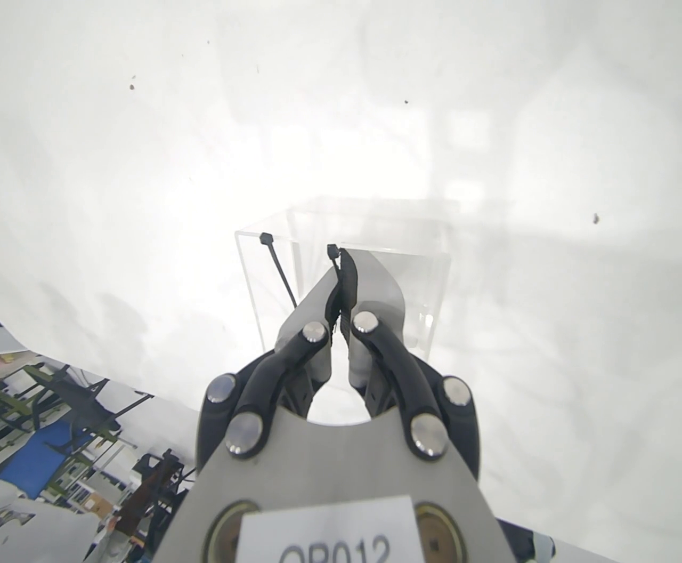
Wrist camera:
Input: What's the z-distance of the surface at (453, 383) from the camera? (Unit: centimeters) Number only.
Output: 6.6
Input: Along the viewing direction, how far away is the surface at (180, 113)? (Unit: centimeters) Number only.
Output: 13.4
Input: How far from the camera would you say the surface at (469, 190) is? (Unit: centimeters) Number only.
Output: 11.0
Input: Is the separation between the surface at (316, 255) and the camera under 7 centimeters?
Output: no
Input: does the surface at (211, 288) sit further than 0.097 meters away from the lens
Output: yes
